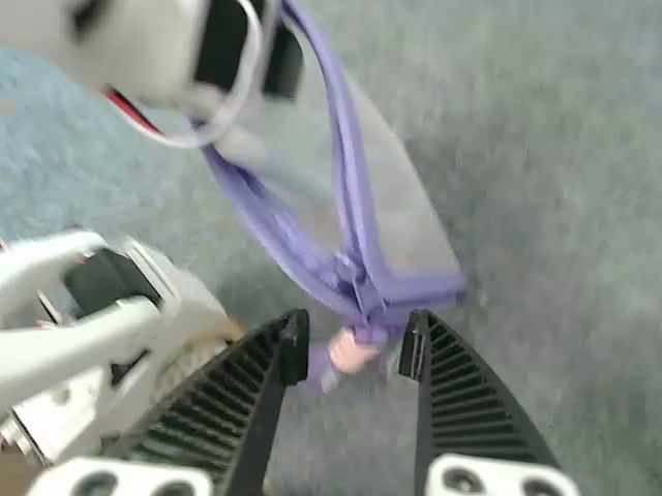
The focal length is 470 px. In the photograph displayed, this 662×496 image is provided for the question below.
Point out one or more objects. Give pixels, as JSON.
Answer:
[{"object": "pouch", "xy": [361, 207]}]

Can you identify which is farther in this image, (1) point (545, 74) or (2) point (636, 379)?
(1) point (545, 74)

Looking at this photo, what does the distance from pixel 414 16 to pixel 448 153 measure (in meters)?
0.131

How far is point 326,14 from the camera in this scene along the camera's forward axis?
1.308 ft

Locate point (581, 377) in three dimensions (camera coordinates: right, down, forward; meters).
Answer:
(0.147, 0.079, 0.286)

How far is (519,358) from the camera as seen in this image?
29.4 cm

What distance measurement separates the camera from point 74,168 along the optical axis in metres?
0.380

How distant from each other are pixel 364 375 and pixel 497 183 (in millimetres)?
162

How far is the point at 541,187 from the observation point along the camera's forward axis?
12.77 inches

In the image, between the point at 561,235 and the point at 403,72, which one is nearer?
the point at 561,235

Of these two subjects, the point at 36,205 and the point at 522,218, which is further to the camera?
the point at 36,205

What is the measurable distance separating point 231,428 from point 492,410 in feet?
0.166

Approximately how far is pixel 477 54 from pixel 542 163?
0.105 m

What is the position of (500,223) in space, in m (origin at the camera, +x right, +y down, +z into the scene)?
(0.109, -0.017, 0.321)

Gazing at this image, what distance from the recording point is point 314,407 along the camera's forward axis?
30.2 cm

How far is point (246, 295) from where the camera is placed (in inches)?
12.91

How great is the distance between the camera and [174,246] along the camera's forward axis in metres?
0.345

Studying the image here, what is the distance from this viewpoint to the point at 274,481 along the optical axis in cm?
29.3
